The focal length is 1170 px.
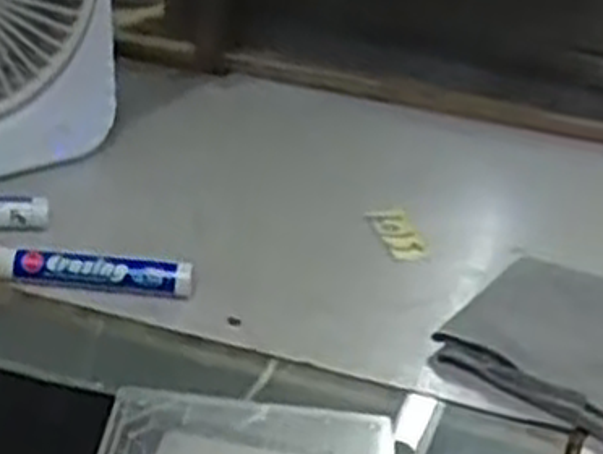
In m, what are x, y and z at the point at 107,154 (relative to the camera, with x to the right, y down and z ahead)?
(-0.120, -0.045, 0.720)

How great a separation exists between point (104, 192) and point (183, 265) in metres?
0.132

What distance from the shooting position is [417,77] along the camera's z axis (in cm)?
91.2

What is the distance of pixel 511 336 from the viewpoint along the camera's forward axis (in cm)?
53.9

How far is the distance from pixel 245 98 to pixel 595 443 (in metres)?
0.423

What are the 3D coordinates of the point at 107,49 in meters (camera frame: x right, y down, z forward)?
(-0.113, -0.103, 0.676)

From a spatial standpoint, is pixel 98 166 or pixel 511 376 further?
pixel 98 166

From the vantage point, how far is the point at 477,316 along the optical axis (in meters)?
0.541

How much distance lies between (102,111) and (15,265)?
0.172 m

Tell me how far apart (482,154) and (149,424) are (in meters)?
0.432

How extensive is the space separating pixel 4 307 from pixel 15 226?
0.076m

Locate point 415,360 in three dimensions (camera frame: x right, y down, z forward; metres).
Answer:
(0.052, 0.061, 0.539)

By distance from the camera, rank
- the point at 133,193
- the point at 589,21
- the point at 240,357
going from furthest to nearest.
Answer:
the point at 589,21 → the point at 133,193 → the point at 240,357

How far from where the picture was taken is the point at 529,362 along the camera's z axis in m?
0.520

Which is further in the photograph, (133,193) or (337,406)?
(133,193)

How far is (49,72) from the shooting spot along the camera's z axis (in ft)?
2.173

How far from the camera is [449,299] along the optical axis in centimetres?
60.1

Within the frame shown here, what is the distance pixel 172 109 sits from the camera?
0.804 metres

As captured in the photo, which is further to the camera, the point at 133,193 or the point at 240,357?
the point at 133,193

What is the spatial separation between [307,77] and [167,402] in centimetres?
44.7

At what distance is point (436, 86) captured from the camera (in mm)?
884

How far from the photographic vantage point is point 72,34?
2.171ft

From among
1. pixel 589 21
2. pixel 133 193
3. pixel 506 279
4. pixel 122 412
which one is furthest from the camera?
pixel 589 21
